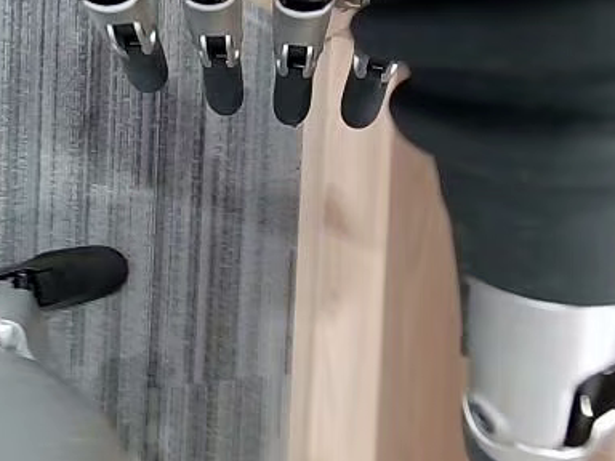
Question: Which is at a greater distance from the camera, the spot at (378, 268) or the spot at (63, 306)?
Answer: The spot at (378, 268).

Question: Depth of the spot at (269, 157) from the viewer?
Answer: About 67.1 centimeters.

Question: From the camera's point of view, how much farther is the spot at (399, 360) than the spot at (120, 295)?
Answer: About 13.9 centimeters.

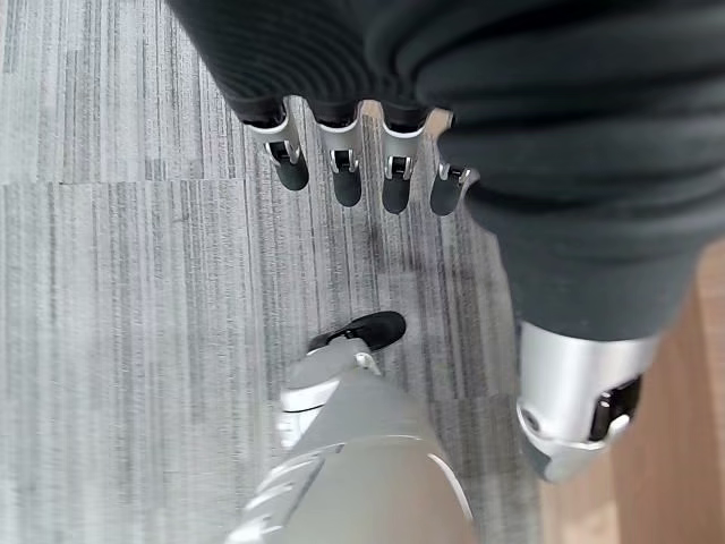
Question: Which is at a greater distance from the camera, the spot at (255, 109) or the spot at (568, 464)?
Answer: The spot at (255, 109).

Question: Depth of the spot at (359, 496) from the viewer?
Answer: About 11.4 centimeters.

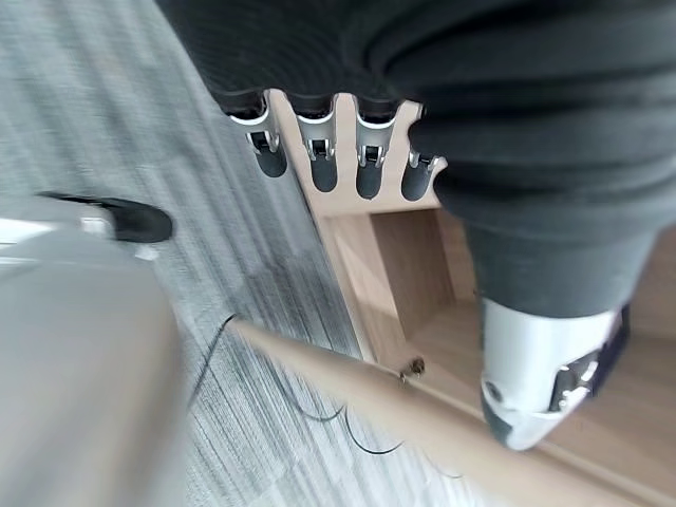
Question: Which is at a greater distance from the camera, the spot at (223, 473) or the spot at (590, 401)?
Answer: The spot at (223, 473).

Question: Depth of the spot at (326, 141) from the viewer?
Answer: About 15.7 centimeters.

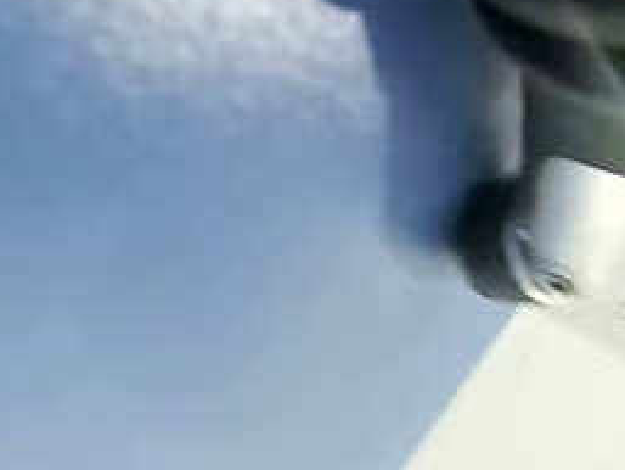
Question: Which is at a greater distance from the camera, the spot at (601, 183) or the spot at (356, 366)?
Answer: The spot at (356, 366).

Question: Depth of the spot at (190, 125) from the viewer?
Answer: About 7.6 centimeters.

